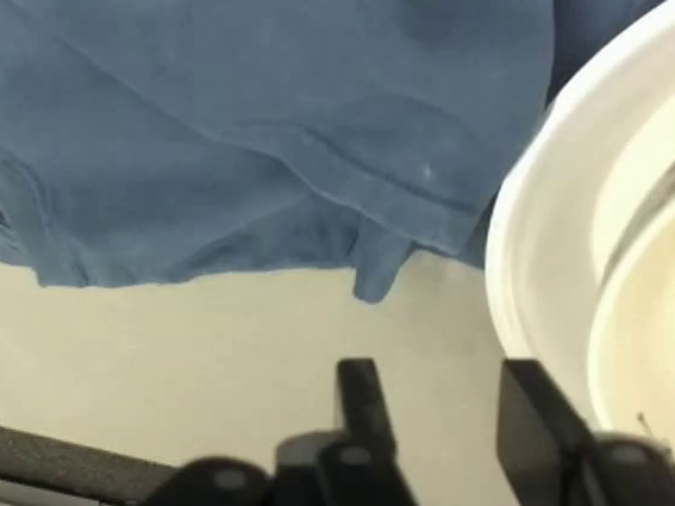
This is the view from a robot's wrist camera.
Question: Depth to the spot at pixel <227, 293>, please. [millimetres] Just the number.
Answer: 387

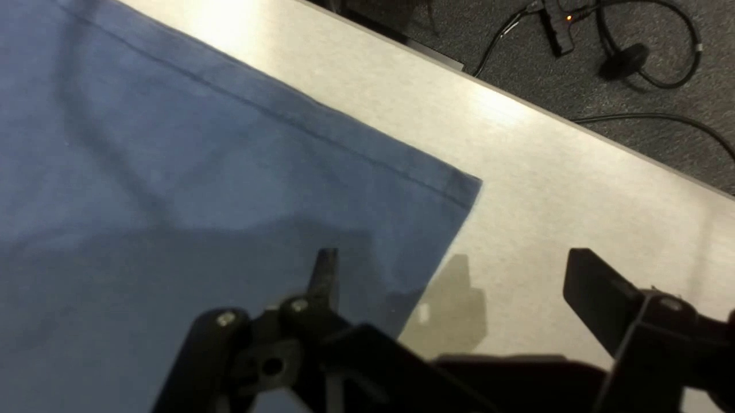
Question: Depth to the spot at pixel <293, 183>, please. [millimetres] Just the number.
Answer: 229

